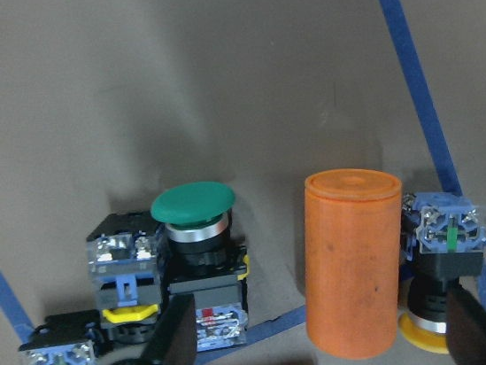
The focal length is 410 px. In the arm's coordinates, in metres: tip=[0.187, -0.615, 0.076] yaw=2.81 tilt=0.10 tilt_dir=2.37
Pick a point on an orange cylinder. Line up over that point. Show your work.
Orange cylinder: at (351, 262)
Going straight down, the gripper lands at: (303, 257)
Gap right in the image ≈ 0.021 m
Gap up in the image ≈ 0.002 m
Image right, in the arm's axes = (cos(yaw), sin(yaw)) = (cos(2.81), sin(2.81)) = (-0.946, 0.326)
Image up, in the arm's axes = (-sin(yaw), cos(yaw)) = (-0.326, -0.946)
Move = gap right · image right + gap up · image up = 0.021 · (-0.946, 0.326) + 0.002 · (-0.326, -0.946) = (-0.021, 0.005) m
New position = tip + move = (0.187, -0.615) + (-0.021, 0.005) = (0.166, -0.610) m
Distance to move = √((-0.021)² + 0.005²) = 0.022 m
Lined up before moving (within 0.02 m)? 0.022 ≥ 0.02, so no
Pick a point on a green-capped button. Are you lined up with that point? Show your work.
Green-capped button: at (193, 205)
Going straight down, the gripper lands at: (303, 257)
Gap right in the image ≈ -0.052 m
Gap up in the image ≈ 0.030 m
Image right, in the arm's axes = (cos(yaw), sin(yaw)) = (cos(2.81), sin(2.81)) = (-0.946, 0.326)
Image up, in the arm's axes = (-sin(yaw), cos(yaw)) = (-0.326, -0.946)
Move = gap right · image right + gap up · image up = -0.052 · (-0.946, 0.326) + 0.030 · (-0.326, -0.946) = (0.039, -0.045) m
New position = tip + move = (0.187, -0.615) + (0.039, -0.045) = (0.226, -0.660) m
Distance to move = √(0.039² + (-0.045)²) = 0.060 m
Lined up (within 0.02 m)? 0.060 ≥ 0.02, so no
